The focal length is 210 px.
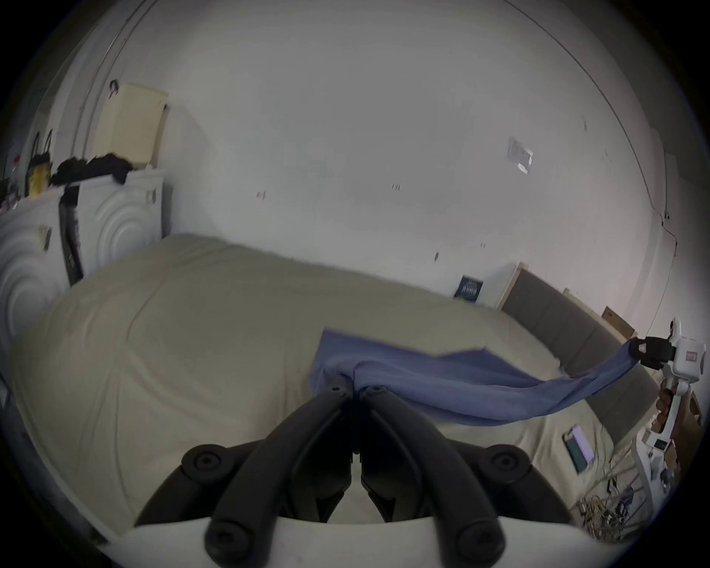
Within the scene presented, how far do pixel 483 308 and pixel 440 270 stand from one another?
34.1 cm

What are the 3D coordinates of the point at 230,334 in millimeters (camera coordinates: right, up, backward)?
(-295, -117, -434)

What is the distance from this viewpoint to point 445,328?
0.747m

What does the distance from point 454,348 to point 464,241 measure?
0.691m

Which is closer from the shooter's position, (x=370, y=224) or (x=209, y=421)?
(x=209, y=421)

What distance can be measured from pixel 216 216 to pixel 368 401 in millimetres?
1237

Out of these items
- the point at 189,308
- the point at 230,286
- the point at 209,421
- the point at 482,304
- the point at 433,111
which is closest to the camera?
the point at 209,421

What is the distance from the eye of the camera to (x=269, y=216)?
3.204 feet

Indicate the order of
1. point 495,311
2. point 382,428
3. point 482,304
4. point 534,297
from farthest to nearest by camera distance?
point 482,304
point 495,311
point 534,297
point 382,428

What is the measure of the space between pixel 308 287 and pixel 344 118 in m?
0.809

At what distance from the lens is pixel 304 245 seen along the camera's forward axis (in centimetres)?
105.0

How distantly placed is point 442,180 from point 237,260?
1.037 metres

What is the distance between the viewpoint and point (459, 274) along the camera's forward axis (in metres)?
1.157

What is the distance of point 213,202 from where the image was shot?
36.23 inches

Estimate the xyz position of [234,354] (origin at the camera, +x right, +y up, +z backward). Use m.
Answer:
(-0.259, -0.150, -0.388)

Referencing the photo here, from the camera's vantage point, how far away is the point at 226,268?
69.4 cm

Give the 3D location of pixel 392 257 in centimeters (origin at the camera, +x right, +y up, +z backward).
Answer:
(19.6, 14.7, -109.7)

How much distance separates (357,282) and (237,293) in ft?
1.634

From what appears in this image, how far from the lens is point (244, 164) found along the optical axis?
85.5 centimetres

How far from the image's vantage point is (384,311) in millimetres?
744

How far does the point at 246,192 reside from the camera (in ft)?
3.012

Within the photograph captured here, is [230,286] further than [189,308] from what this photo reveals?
Yes

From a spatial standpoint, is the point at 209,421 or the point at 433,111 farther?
the point at 433,111
